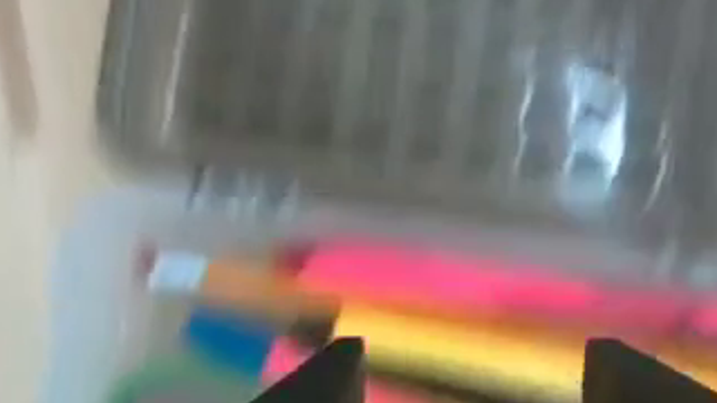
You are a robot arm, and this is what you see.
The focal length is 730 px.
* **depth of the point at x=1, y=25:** 24.3 cm.
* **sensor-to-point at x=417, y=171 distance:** 23.3 cm.
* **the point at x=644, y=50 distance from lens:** 23.4 cm.
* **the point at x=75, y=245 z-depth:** 23.5 cm.
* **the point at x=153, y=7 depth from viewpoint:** 24.2 cm.
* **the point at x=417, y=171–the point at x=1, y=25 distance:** 14.1 cm.
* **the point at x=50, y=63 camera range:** 24.1 cm.
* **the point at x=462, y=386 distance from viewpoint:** 22.4 cm.
